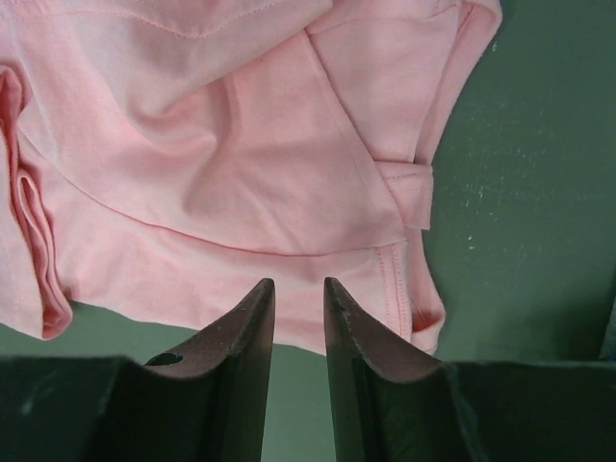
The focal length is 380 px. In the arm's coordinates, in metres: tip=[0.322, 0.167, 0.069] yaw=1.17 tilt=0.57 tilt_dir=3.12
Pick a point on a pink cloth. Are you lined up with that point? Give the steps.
Pink cloth: at (199, 148)
Going straight down, the gripper lands at: (317, 249)
Error right in the picture ~ -0.055 m
Error up in the picture ~ 0.047 m
Picture right, in the arm's axes = (cos(yaw), sin(yaw)) = (cos(1.17), sin(1.17)) = (0.390, 0.921)
Picture up, in the arm's axes = (-sin(yaw), cos(yaw)) = (-0.921, 0.390)
Move = error right * picture right + error up * picture up = -0.055 * (0.390, 0.921) + 0.047 * (-0.921, 0.390) = (-0.065, -0.032) m
New position = tip + move = (0.322, 0.167) + (-0.065, -0.032) = (0.257, 0.135) m
Distance to move = sqrt((-0.065)**2 + (-0.032)**2) = 0.072 m
Lined up (within 0.02 m)? 0.072 >= 0.02, so no
